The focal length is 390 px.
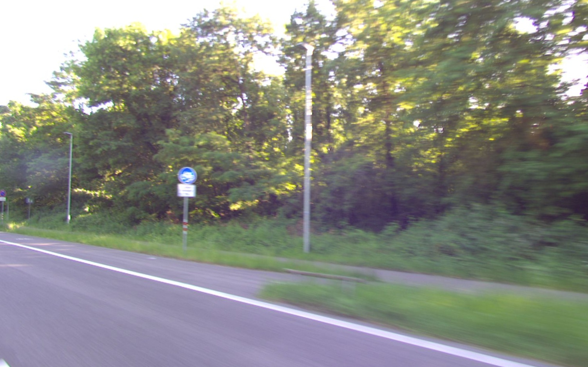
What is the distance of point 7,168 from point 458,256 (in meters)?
50.9

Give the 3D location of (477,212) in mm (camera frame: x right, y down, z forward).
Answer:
(6781, 1047, 13972)

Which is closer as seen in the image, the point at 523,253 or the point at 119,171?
the point at 523,253

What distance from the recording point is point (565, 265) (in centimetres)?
969

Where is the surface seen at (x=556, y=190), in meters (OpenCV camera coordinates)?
(7.82, 0.18, 11.12)

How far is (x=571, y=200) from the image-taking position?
11554 mm

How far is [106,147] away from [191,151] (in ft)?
21.3

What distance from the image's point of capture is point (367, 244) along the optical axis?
15.0m

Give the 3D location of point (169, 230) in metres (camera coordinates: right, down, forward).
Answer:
(-7.62, 2.83, 24.65)

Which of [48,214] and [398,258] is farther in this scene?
[48,214]

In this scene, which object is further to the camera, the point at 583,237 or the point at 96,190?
the point at 96,190

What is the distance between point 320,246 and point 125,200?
20.3 m

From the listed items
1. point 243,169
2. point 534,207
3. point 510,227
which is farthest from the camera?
point 243,169

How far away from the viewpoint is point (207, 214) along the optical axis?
2917cm

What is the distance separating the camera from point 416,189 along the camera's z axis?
1802 centimetres

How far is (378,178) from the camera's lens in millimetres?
17237

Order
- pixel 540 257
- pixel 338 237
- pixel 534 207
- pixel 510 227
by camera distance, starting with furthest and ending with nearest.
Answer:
pixel 338 237 → pixel 534 207 → pixel 510 227 → pixel 540 257

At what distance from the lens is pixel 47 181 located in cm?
4442

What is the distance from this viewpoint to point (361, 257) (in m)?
13.9

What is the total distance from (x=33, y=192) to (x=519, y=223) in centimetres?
4810

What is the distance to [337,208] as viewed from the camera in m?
18.7

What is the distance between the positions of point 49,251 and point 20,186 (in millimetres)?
42903

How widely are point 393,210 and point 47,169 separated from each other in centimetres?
3851
